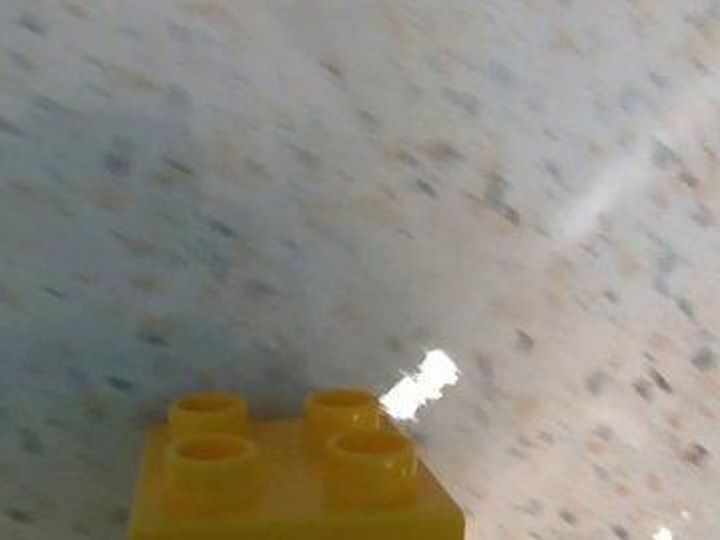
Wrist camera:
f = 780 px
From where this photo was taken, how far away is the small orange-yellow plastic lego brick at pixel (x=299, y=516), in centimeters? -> 7.0 centimetres
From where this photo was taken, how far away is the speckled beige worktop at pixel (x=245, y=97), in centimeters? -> 10.0 centimetres
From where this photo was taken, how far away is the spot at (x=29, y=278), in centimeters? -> 9.2 centimetres
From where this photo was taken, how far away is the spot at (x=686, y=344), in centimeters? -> 12.7 centimetres
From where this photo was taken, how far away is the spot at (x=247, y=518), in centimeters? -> 7.0 centimetres
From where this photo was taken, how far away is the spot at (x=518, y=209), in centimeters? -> 11.5 centimetres
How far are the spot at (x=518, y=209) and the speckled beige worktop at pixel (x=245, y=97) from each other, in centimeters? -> 4.2 centimetres
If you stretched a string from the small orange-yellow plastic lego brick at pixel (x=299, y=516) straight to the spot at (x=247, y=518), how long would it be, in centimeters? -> 0.5 centimetres
